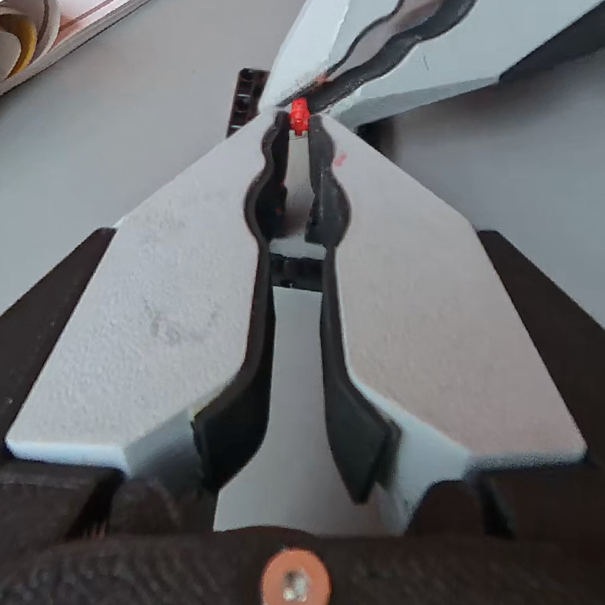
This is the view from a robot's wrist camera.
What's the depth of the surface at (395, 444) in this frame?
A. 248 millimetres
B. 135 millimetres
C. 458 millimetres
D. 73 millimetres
D

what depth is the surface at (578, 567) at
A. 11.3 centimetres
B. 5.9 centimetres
B

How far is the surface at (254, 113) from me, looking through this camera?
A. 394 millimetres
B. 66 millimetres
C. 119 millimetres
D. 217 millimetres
D

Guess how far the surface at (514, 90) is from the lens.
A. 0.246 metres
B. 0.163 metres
A

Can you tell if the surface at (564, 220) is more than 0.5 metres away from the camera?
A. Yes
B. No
B

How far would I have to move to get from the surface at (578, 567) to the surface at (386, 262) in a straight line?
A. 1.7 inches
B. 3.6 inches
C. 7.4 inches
A

